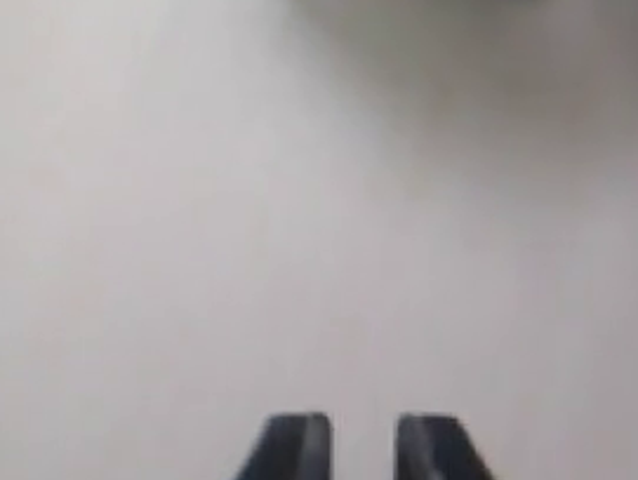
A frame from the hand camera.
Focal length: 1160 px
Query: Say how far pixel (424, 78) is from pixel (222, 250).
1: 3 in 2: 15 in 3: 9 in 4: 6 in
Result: 4
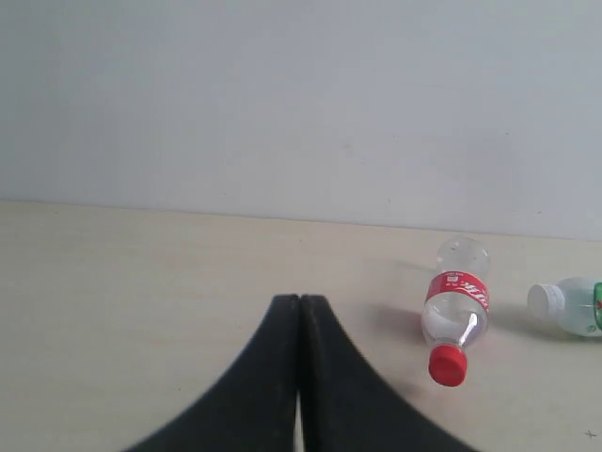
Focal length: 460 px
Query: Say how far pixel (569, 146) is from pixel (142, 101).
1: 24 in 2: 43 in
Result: 1
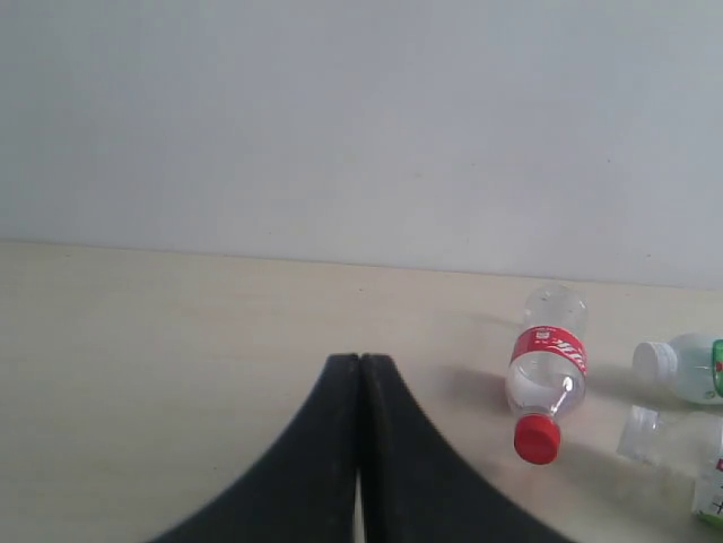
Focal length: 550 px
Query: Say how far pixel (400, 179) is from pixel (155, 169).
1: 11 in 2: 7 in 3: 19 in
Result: 1
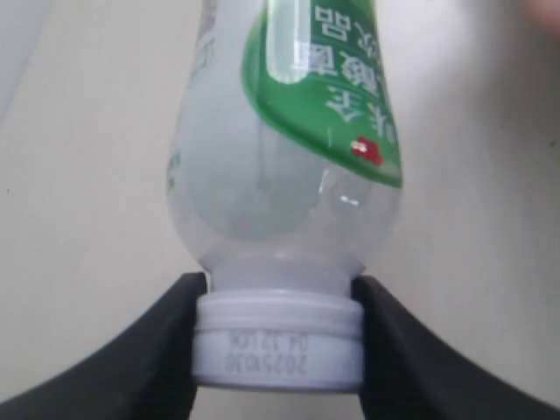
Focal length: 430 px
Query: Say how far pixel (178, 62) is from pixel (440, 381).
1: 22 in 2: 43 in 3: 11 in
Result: 3
